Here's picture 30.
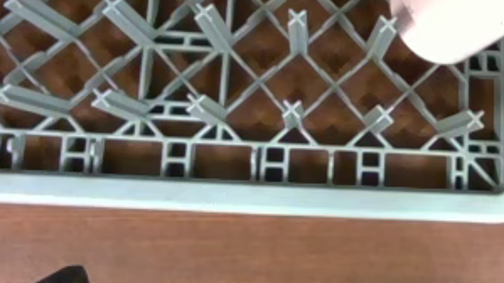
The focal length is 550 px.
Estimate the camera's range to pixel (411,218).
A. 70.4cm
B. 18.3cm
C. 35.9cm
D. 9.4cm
C
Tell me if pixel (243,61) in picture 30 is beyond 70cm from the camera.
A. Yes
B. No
B
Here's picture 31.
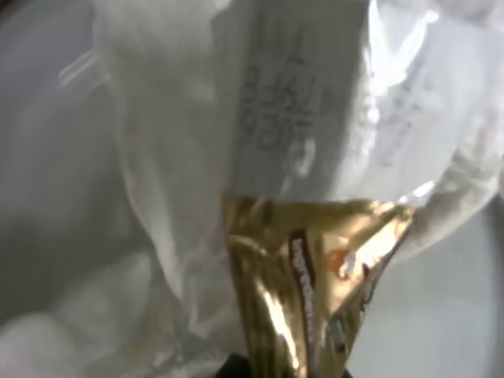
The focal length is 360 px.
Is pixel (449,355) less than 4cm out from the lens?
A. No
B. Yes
A
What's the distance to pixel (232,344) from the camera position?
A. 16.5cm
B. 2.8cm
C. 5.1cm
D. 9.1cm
D
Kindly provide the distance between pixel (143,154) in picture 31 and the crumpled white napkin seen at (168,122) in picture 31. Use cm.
1.2cm
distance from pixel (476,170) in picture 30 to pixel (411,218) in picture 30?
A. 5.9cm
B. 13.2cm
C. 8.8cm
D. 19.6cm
A
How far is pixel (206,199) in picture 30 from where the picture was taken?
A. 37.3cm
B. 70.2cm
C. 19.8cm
A
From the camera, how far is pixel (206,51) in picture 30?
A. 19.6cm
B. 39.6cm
B
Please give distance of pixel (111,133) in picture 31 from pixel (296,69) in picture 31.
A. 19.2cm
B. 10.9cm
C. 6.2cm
C
